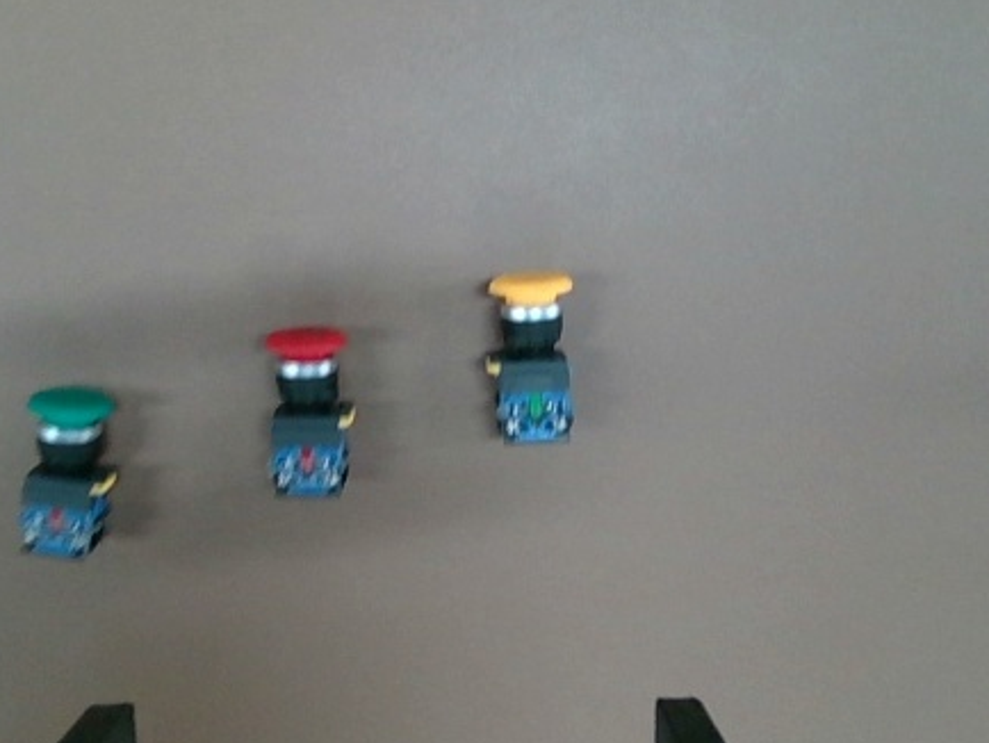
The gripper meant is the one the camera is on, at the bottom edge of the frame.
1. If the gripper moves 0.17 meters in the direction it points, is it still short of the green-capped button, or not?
Yes.
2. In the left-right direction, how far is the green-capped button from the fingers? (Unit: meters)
0.169 meters to the left.
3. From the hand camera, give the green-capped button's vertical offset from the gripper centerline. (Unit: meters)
0.026 meters up.
